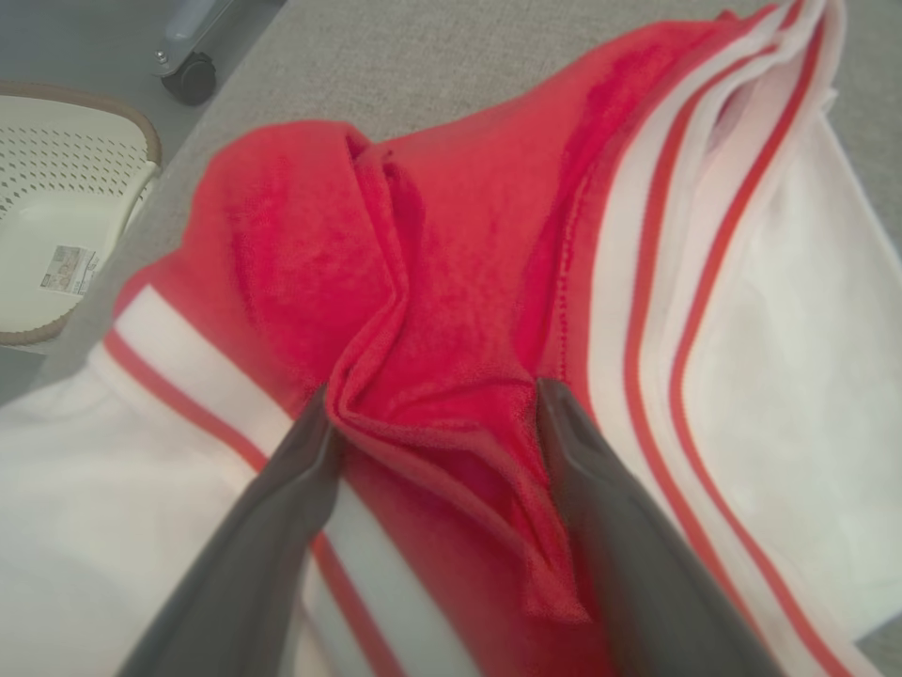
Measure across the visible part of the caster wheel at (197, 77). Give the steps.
Real span ≈ 6.6 cm
Opposite edges: (174, 97), (213, 64)
Apparent span = sqrt((213 - 174)^2 + (97 - 64)^2) = 51 px
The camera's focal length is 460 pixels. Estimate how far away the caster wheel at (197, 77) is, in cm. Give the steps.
Depth = focal length * real span / apparent span = 460 * 6.6 / 51 = 59.5 cm
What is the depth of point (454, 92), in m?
0.164
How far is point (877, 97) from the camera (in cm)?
17.0
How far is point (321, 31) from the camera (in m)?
0.184
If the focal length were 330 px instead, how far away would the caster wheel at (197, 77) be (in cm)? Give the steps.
Depth = focal length * real span / apparent span = 330 * 6.6 / 51 = 42.7 cm
